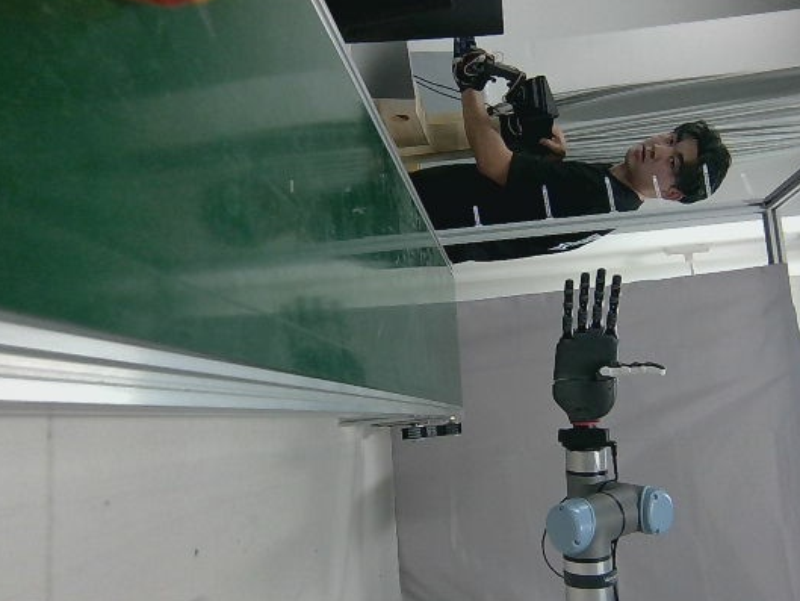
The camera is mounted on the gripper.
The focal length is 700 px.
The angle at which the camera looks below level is 9°.
